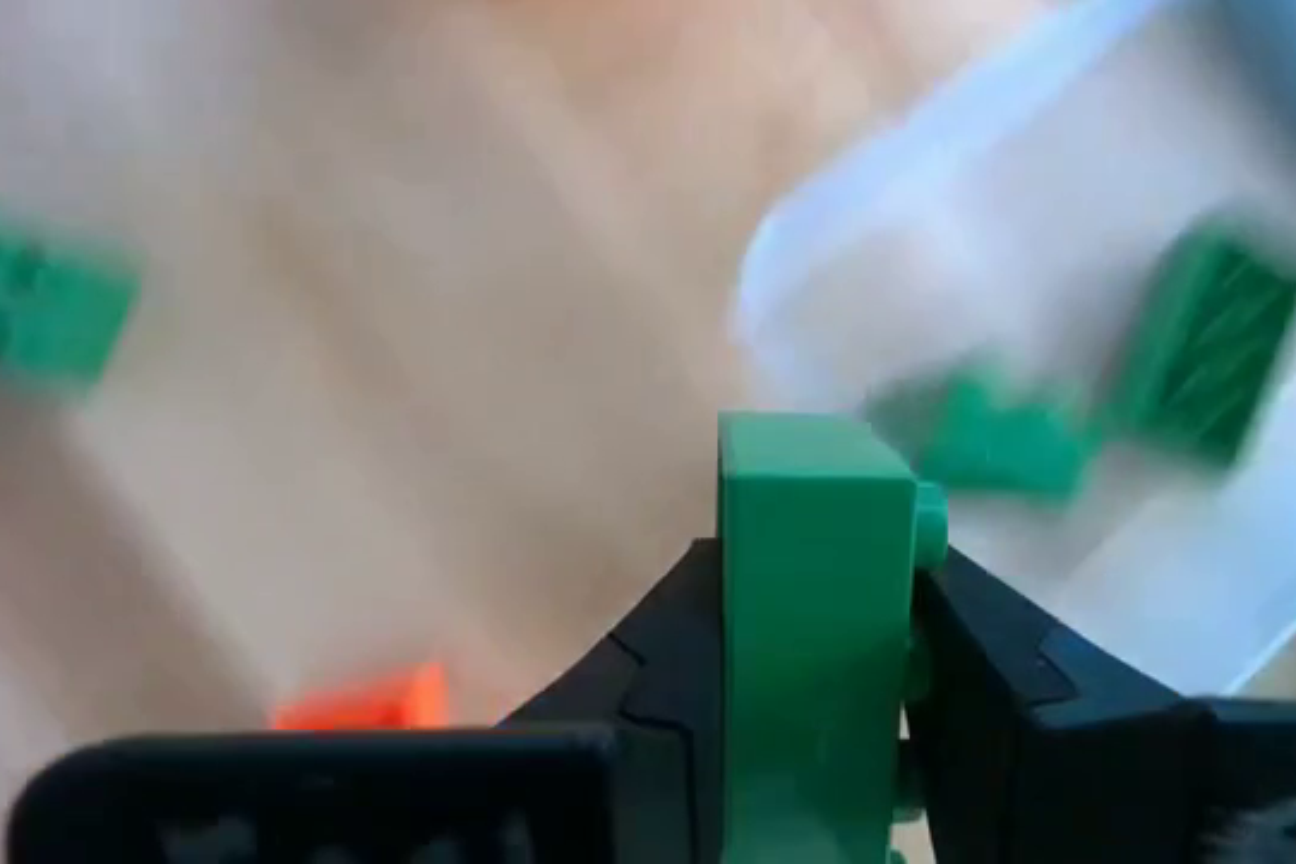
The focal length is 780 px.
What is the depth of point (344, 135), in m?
0.193
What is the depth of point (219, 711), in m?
0.183
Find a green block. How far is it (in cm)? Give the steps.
Position in the image: (822, 495)
Endpoints: (726, 638), (908, 638)
Span in pixels = 908 - 726 = 182 px
Real span ≈ 1.9 cm
Depth = focal length × real span / span in pixels = 780 × 1.9 / 182 = 8.1 cm
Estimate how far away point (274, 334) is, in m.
0.189
